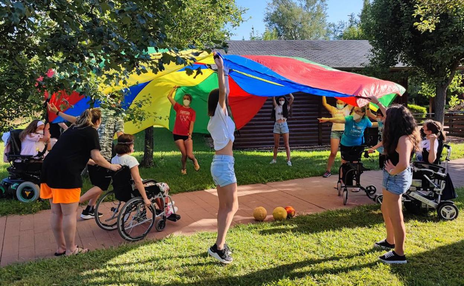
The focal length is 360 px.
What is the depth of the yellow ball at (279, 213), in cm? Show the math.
Edge pixels: (272, 213), (287, 213)
Real size ~ 20.8 cm
Size in pixels = 287 - 272 = 15 px
Distance from the camera = focal length * real size / size in pixels = 360 * 20.8 / 15 = 499.2 cm
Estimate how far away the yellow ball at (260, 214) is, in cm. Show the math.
Edge pixels: (260, 206), (260, 221)
Real size ~ 21.1 cm
Size in pixels = 221 - 206 = 15 px
Distance from the camera = focal length * real size / size in pixels = 360 * 21.1 / 15 = 506.4 cm
